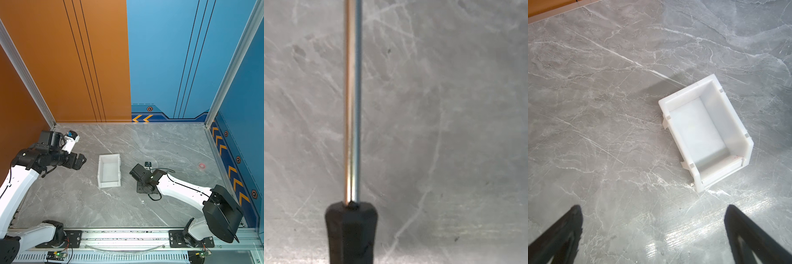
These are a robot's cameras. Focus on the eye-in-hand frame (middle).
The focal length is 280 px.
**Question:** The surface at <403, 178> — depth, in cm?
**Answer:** 14.7 cm

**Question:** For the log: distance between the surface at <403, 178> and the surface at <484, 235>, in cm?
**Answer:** 4.9 cm

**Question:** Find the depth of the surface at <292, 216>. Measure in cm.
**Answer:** 14.3 cm

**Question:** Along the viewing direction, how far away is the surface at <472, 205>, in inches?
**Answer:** 5.8 in

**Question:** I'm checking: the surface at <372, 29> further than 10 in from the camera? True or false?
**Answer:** false

